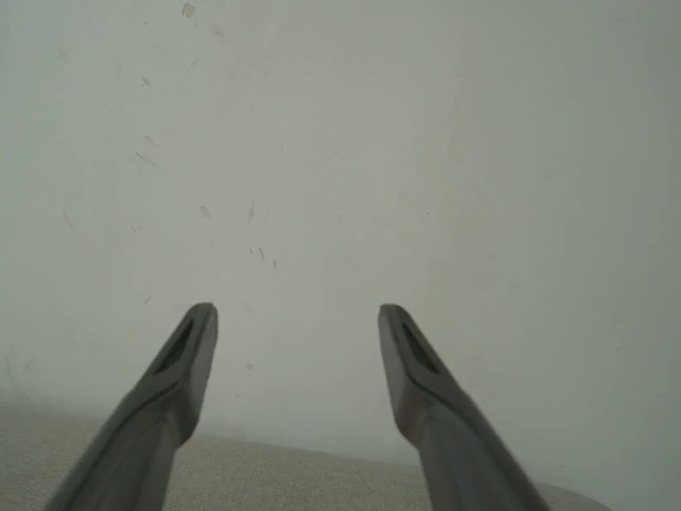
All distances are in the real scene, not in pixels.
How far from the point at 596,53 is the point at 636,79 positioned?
54 millimetres

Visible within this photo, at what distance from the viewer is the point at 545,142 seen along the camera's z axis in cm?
51.0

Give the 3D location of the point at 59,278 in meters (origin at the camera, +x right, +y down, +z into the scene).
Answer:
(-0.393, 0.032, 0.555)

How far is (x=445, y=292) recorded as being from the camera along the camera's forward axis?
1.792ft

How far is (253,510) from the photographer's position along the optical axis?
1.195 feet

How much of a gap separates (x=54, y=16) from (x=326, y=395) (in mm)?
601

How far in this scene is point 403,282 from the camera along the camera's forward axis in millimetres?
545

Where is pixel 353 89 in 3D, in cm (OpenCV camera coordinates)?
(1.4, -19.4, 50.0)

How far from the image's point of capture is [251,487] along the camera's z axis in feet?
1.292

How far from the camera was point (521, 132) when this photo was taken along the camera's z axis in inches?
20.01

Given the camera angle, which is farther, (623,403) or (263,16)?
(623,403)

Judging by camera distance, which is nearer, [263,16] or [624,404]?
[263,16]

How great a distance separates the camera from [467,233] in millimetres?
531

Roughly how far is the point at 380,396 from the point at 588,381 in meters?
0.264

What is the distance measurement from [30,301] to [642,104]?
822 mm

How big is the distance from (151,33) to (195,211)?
22.0cm

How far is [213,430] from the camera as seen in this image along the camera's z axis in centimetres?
60.3

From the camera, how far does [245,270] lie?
54.5 cm

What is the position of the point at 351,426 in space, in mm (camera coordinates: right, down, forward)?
(14, 239, 590)

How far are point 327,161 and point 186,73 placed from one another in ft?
0.660
